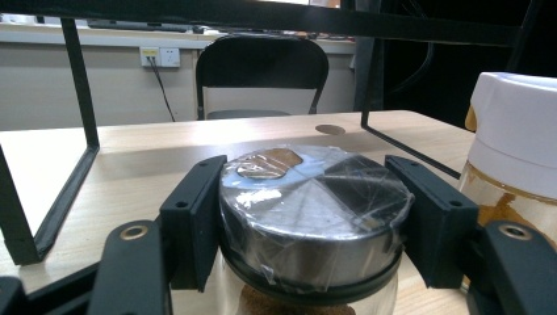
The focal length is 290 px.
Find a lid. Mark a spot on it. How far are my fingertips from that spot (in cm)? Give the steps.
Where the fingertips would meet: at (302, 177), depth: about 11.4 cm
Lid: at (315, 204), depth: about 7.6 cm
Ahead = object depth - fingertip depth = 7.6 - 11.4 = -3.8 cm
Right of the fingertips: about 0.0 cm
Down from the fingertips: about 0.5 cm
Total distance = sqrt(ahead^2 + right^2 + down^2) = sqrt((-3.8)^2 + 0.0^2 + 0.5^2) = 3.8 cm
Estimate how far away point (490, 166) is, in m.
0.17
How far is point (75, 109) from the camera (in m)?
1.29
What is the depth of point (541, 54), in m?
0.94
